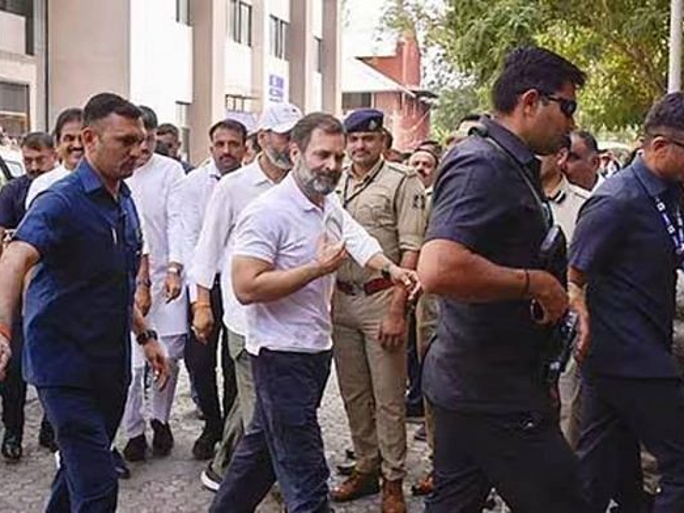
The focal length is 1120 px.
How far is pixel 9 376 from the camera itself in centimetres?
644

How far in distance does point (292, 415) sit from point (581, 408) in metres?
1.24

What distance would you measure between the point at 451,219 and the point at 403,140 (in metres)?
51.8

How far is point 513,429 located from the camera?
3.30 metres

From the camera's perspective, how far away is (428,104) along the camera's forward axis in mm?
61964

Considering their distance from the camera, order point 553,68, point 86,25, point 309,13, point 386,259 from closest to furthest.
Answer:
point 553,68 < point 386,259 < point 86,25 < point 309,13

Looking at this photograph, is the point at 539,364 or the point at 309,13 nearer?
the point at 539,364

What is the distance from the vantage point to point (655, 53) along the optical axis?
13.4 m

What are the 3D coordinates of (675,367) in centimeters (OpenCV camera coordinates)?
(124, 41, 416)

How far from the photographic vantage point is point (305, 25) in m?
38.2

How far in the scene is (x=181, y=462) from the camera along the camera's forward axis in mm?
6483

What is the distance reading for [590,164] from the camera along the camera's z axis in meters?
6.37

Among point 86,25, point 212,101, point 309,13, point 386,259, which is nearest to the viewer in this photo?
point 386,259

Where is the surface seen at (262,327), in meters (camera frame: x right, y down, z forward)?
(-0.32, 0.28, 4.42)

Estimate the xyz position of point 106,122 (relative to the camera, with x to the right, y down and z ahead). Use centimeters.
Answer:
(-89, -51, 424)

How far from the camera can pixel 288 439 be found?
14.1 feet

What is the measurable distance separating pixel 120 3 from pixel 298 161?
726 inches

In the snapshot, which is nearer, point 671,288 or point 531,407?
point 531,407

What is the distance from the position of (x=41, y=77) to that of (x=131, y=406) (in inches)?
659

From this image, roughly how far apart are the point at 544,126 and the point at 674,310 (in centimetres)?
140

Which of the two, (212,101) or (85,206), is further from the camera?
(212,101)

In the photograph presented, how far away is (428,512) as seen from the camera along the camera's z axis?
3.55 m

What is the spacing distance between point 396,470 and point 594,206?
1868mm
